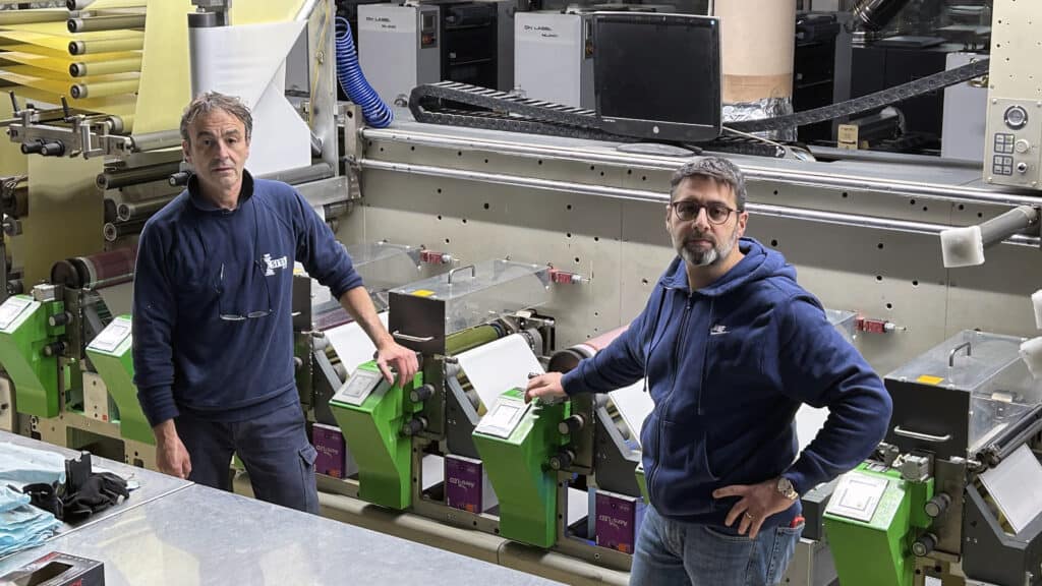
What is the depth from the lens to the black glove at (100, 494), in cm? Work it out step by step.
Edges: (62, 512), (127, 481)
Physical size parallel to the image plane ≈ 15.1 cm
Size in pixels = √((127 - 62)² + (512 - 481)²) = 72 px
Focal length ≈ 1360 px
Depth = focal length × physical size / size in pixels = 1360 × 15.1 / 72 = 285.2 cm
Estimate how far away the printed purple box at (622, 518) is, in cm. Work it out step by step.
Edges: (619, 494), (619, 551)
Physical size parallel to the image plane ≈ 16.5 cm
Size in pixels = 551 - 494 = 57 px
Depth = focal length × physical size / size in pixels = 1360 × 16.5 / 57 = 393.7 cm
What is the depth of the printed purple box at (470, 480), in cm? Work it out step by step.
Edges: (470, 458), (470, 512)
Physical size parallel to the image plane ≈ 16.8 cm
Size in pixels = 512 - 458 = 54 px
Depth = focal length × physical size / size in pixels = 1360 × 16.8 / 54 = 423.1 cm
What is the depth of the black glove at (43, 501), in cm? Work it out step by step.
Edges: (24, 493), (59, 493)
Physical size parallel to the image plane ≈ 7.2 cm
Size in pixels = 59 - 24 = 35 px
Depth = focal length × physical size / size in pixels = 1360 × 7.2 / 35 = 279.8 cm
